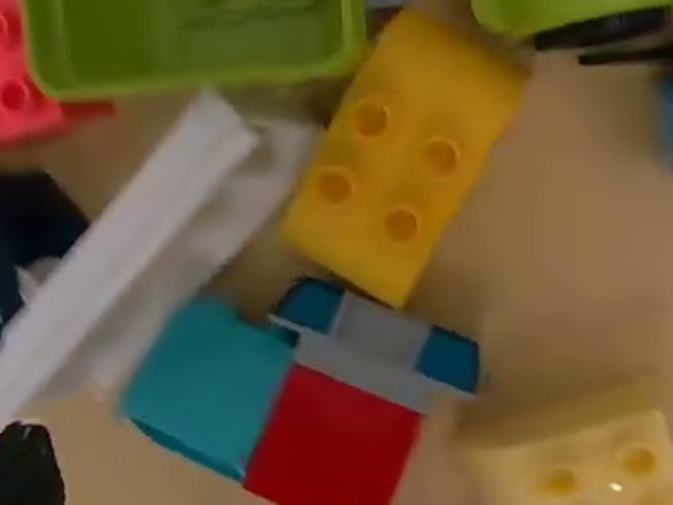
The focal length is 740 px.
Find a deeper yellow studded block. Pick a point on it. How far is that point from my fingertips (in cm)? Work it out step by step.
Where the fingertips would meet: pixel (415, 466), depth ~ 9.5 cm
Deeper yellow studded block: pixel (430, 101), depth ~ 15.3 cm
Ahead = object depth - fingertip depth = 15.3 - 9.5 = 5.8 cm
Right of the fingertips ~ 0.3 cm
Down from the fingertips ~ -5.5 cm
Straight-line distance = sqrt(ahead**2 + right**2 + down**2) = sqrt(5.8**2 + 0.3**2 + (-5.5)**2) = 8.0 cm
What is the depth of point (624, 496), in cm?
15.6
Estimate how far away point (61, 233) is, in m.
0.182
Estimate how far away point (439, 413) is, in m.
0.183
